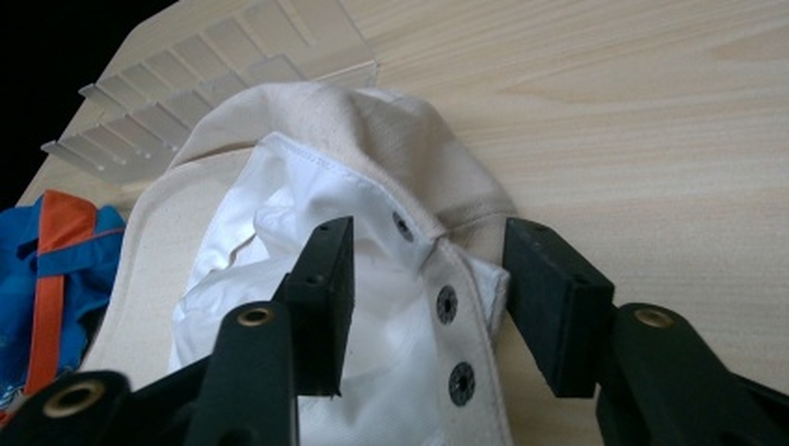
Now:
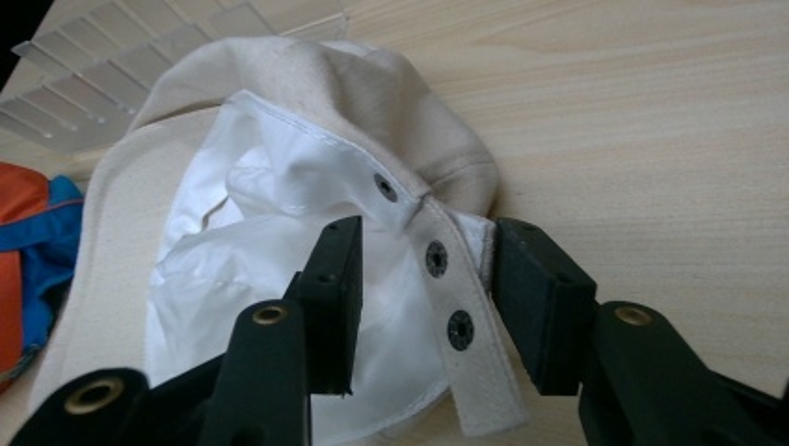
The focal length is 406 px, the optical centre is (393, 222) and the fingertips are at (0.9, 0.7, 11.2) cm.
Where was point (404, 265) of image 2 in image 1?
[416, 307]
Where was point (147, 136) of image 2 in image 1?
[185, 173]
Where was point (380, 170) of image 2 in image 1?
[397, 208]
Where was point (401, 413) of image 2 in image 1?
out of view
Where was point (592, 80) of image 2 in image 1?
[618, 132]
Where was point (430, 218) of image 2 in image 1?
[443, 261]
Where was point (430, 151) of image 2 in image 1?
[454, 196]
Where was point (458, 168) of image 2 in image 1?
[482, 215]
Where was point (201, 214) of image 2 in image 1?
[230, 250]
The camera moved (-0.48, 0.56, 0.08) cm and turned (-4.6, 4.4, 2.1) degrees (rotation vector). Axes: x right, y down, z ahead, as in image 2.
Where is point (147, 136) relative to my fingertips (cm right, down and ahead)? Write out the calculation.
Match in image 1: (185, 173)
Lens distortion: small
Without the rotation = (185, 173) rotated by (4.6, -4.4, -2.1) degrees = (139, 145)
Shift in y = 145 - 136 = 9 px, too small to triangulate
Estimated depth ~ 24.1 cm
Right of the camera = (x - centre x) * depth / focal length = (147 - 393) * 24.1 / 406 = -14.6 cm
Down from the camera = (y - centre y) * depth / focal length = (136 - 222) * 24.1 / 406 = -5.1 cm
Offset = (right, down, depth) - fingertips = (-14.6, -5.1, 24.1) - (0.9, 0.7, 11.2) = (-15.5, -5.8, 12.9) cm
Between the fingers? no
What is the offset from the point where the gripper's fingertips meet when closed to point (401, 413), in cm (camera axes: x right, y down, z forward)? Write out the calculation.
Match in image 1: out of view, so can't triangulate
Estimated depth ~ 11.4 cm
Right of the camera = (x - centre x) * depth / focal length = (401 - 393) * 11.4 / 406 = 0.2 cm
Down from the camera = (y - centre y) * depth / focal length = (413 - 222) * 11.4 / 406 = 5.4 cm
Offset = (right, down, depth) - fingertips = (0.2, 5.4, 11.4) - (0.9, 0.7, 11.2) = (-0.7, 4.7, 0.2) cm
Between the fingers? no
